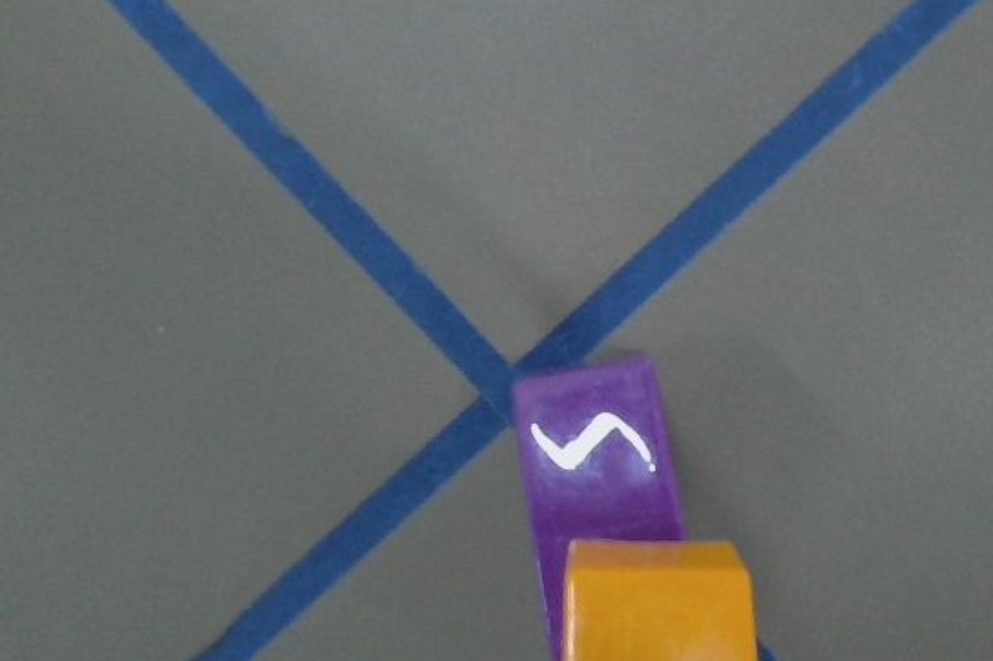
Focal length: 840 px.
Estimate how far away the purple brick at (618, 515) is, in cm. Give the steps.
Actual size ≈ 2.9 cm
Opposite edges: (534, 529), (678, 506)
Size in pixels = sqrt((678 - 534)^2 + (529 - 506)^2) = 146 px
Depth = focal length * actual size / size in pixels = 840 * 2.9 / 146 = 16.7 cm
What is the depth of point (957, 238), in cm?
19.3
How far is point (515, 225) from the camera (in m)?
0.197
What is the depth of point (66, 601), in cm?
20.6
